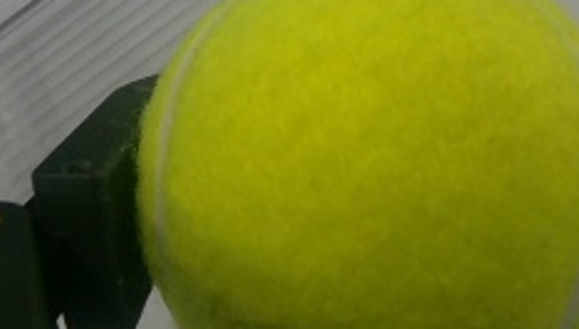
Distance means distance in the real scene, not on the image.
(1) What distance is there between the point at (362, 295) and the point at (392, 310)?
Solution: 4 millimetres
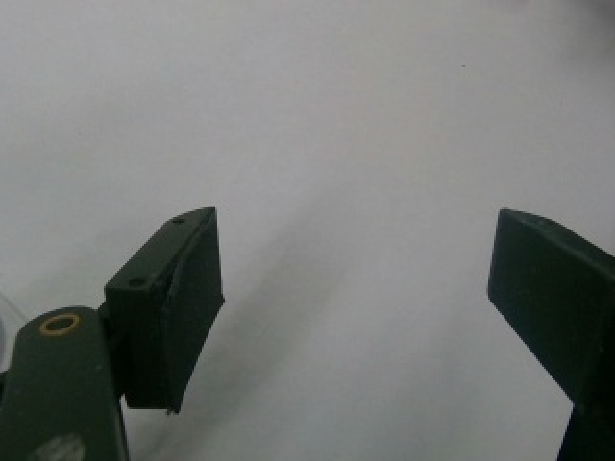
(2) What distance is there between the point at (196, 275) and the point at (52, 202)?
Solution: 90 millimetres
